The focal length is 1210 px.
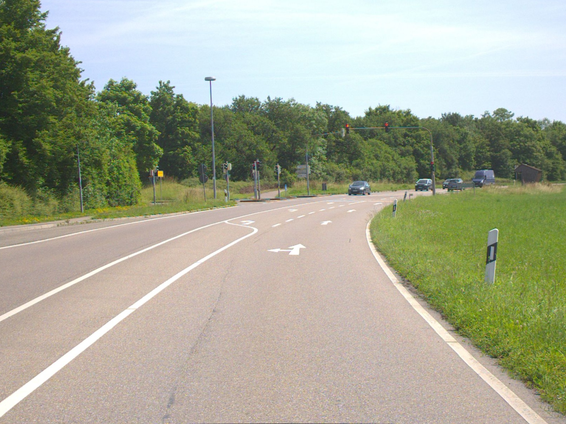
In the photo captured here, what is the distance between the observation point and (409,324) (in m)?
13.2

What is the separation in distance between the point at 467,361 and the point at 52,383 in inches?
141

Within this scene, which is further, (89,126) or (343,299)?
(89,126)

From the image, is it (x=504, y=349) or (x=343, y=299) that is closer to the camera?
(x=504, y=349)

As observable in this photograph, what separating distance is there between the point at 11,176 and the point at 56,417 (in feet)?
184

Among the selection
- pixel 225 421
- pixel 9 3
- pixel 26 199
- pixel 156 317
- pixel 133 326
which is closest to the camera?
pixel 225 421

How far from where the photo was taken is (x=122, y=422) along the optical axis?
7.81 m

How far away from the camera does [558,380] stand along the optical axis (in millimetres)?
9142

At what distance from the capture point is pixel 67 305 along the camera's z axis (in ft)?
50.2

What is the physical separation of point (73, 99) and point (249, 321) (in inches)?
2176

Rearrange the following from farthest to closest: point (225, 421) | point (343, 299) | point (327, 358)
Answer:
1. point (343, 299)
2. point (327, 358)
3. point (225, 421)

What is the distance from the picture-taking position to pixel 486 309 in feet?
42.7

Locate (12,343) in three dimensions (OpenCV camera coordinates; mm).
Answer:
(-2584, 1257, 11599)

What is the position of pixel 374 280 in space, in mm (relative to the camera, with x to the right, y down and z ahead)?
(1471, 1091, 19492)

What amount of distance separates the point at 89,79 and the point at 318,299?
51778 mm

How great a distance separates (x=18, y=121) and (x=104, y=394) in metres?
55.6

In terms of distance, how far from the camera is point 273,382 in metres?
9.40

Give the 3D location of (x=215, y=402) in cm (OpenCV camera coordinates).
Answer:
(-48, 135, 862)

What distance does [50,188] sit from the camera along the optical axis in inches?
2495

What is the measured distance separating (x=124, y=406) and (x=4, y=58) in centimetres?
5448

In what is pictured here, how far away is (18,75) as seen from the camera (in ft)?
207

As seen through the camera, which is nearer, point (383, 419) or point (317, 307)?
point (383, 419)

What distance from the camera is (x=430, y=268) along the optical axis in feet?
63.1
